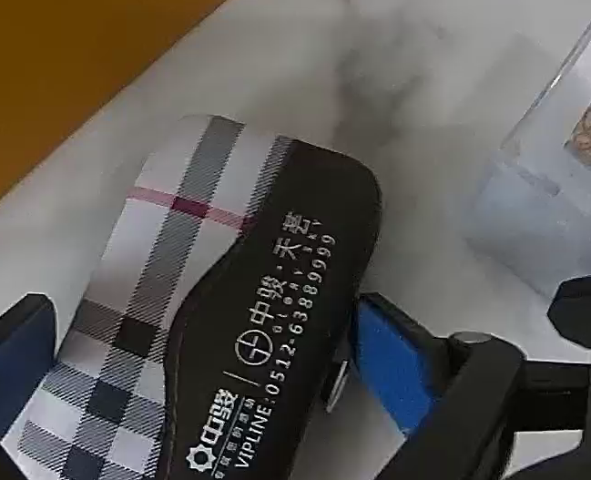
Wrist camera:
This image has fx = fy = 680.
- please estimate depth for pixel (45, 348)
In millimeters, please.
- Roughly 140 mm from the viewpoint.
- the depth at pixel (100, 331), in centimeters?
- I'd estimate 14.8 cm.
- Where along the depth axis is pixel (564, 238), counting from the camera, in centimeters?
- The depth is 13.9 cm.
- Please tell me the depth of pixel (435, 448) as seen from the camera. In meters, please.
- Looks like 0.079 m.
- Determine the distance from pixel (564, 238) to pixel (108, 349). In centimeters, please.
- 10.2 cm
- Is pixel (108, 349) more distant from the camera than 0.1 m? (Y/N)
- Y
